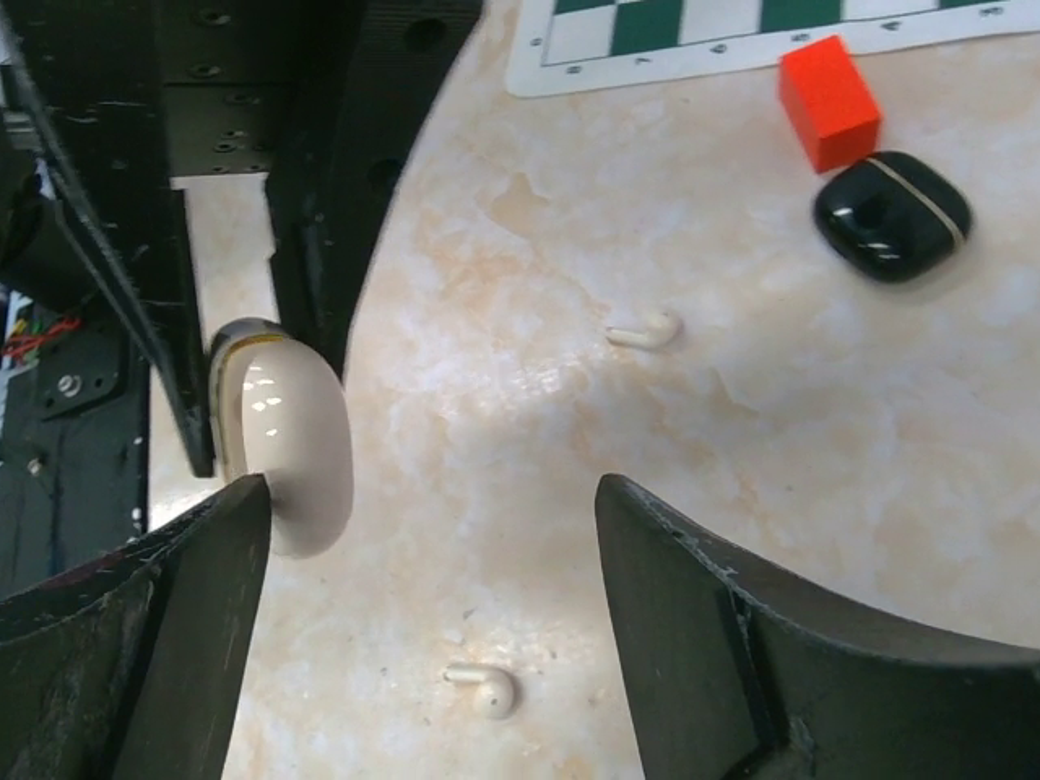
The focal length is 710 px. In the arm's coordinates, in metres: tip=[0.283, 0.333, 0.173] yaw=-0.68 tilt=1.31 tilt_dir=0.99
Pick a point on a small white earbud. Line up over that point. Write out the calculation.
Small white earbud: at (493, 681)
Where the gripper would land: (579, 595)
Error right in the image ≈ -0.035 m
Error up in the image ≈ -0.033 m
Image right, in the arm's axes = (cos(yaw), sin(yaw)) = (cos(-0.68), sin(-0.68)) = (0.778, -0.629)
Image up, in the arm's axes = (-sin(yaw), cos(yaw)) = (0.629, 0.778)
Move = error right * image right + error up * image up = -0.035 * (0.778, -0.629) + (-0.033) * (0.629, 0.778) = (-0.048, -0.004) m
New position = tip + move = (0.283, 0.333) + (-0.048, -0.004) = (0.235, 0.329) m
Distance to move = sqrt((-0.048)^2 + (-0.004)^2) = 0.048 m
Lined up before moving (within 0.02 m)? 0.048 >= 0.02, so no
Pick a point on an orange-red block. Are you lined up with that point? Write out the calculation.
Orange-red block: at (827, 98)
Where the gripper would land: (579, 595)
Error right in the image ≈ 0.127 m
Error up in the image ≈ 0.190 m
Image right, in the arm's axes = (cos(yaw), sin(yaw)) = (cos(-0.68), sin(-0.68)) = (0.778, -0.629)
Image up, in the arm's axes = (-sin(yaw), cos(yaw)) = (0.629, 0.778)
Move = error right * image right + error up * image up = 0.127 * (0.778, -0.629) + 0.190 * (0.629, 0.778) = (0.218, 0.068) m
New position = tip + move = (0.283, 0.333) + (0.218, 0.068) = (0.501, 0.401) m
Distance to move = sqrt(0.218^2 + 0.068^2) = 0.228 m
Lined up (within 0.02 m)? 0.228 >= 0.02, so no
